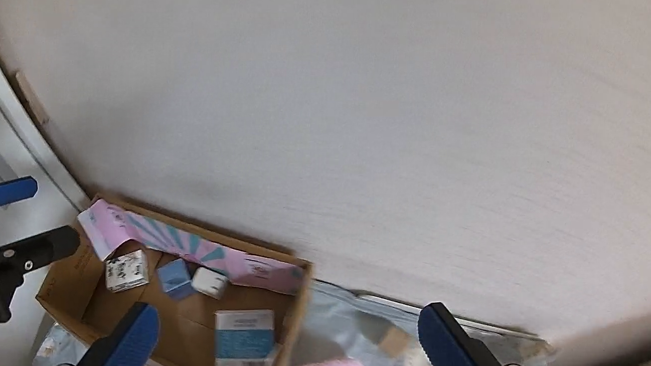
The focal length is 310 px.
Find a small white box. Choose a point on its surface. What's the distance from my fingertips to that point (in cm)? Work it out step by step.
Where the fingertips would meet: at (287, 301), depth ≈ 12.9 cm
Small white box: at (210, 281), depth ≈ 37.0 cm
Ahead = object depth - fingertip depth = 37.0 - 12.9 = 24.1 cm
Right of the fingertips ≈ -9.4 cm
Down from the fingertips ≈ 4.4 cm
Total distance = √(ahead² + right² + down²) = √(24.1² + (-9.4)² + 4.4²) = 26.2 cm
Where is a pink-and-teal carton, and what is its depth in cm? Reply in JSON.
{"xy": [206, 250], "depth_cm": 34.8}
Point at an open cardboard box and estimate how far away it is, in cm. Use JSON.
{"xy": [199, 327], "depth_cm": 36.2}
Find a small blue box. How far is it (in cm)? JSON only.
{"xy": [175, 278], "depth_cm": 36.9}
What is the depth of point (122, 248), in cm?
42.8
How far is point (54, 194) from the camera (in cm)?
35.9
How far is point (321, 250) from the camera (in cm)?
30.4
